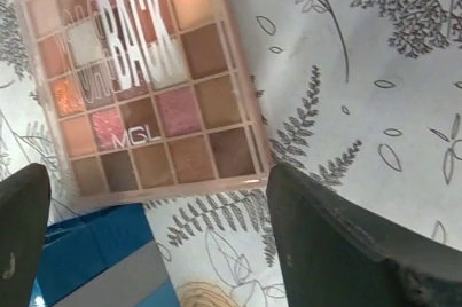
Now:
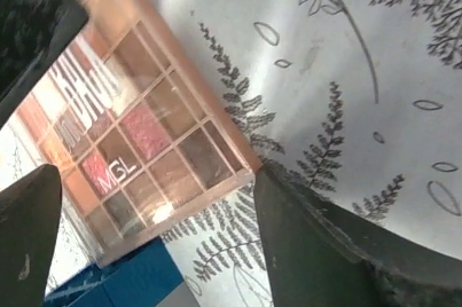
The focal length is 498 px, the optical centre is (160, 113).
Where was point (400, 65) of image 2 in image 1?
[367, 53]
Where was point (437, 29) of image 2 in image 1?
[396, 27]
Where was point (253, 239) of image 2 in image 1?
[229, 202]
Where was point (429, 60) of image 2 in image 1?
[388, 49]
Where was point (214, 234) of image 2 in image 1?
[193, 200]
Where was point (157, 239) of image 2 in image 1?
[139, 204]
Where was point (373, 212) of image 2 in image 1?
[334, 172]
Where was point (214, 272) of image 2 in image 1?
[187, 236]
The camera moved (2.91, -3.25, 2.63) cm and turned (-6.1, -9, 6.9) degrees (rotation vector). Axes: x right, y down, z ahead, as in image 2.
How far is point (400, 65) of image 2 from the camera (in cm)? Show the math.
Match in image 1: (367, 53)
Lens distortion: small
Corrected for the turn = (367, 53) rotated by (6.1, 9, -6.9) degrees = (459, -41)
Shift in y = -41 - 65 = -106 px
Pixels from centre = -41 - 113 = -154 px
Depth = (focal length * move down - pixels from centre * move ahead) / shift = (498 * (-3.25) - (-154) * 2.63) / (-106) = (-1618.5 - (-405.02)) / (-106) = -1213.48 / (-106) = 11.4 cm
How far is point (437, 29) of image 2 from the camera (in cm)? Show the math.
Match in image 1: (396, 27)
Lens distortion: small
Corrected for the turn = (396, 27) rotated by (6.1, 9, -6.9) degrees = (492, -76)
Shift in y = -76 - 29 = -105 px
Pixels from centre = -76 - 113 = -189 px
Depth = (focal length * move down - pixels from centre * move ahead) / shift = (498 * (-3.25) - (-189) * 2.63) / (-105) = (-1618.5 - (-497.07)) / (-105) = -1121.43 / (-105) = 10.7 cm
